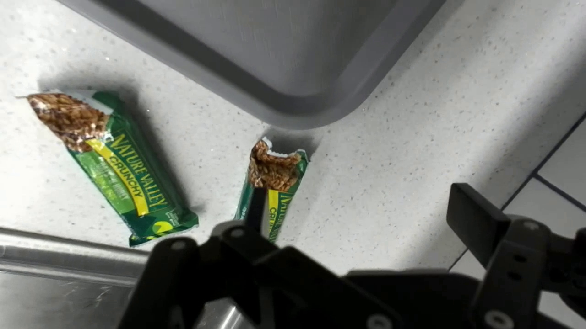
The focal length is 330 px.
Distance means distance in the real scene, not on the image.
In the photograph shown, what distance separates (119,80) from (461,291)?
218 mm

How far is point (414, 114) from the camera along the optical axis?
10.92 inches

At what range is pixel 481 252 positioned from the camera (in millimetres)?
130

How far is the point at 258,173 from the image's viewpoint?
24.7 cm

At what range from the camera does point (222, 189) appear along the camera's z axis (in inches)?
10.76

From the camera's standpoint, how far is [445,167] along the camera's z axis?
31.5 cm

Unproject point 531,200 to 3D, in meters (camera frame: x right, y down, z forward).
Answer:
(0.242, 0.041, 0.344)

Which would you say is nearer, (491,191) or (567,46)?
(567,46)

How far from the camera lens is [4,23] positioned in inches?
7.28

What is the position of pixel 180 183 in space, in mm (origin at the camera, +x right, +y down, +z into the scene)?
(-90, 18, 262)

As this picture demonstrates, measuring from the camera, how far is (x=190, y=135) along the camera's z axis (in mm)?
243

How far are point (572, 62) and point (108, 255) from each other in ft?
1.40

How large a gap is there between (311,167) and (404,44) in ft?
0.39

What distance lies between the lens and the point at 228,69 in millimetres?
216

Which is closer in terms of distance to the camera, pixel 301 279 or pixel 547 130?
pixel 301 279

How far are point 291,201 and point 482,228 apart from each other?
0.604 ft

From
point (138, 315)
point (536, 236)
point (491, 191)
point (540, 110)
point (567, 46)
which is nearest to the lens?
point (138, 315)

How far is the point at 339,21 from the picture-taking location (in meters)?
0.22

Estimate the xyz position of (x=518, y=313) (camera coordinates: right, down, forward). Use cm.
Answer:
(4.7, 3.2, 7.0)

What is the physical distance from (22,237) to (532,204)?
46.0cm

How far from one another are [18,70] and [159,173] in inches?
3.93

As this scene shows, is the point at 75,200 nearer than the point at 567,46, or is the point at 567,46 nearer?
the point at 75,200

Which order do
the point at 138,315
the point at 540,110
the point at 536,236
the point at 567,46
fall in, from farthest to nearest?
the point at 540,110, the point at 567,46, the point at 536,236, the point at 138,315
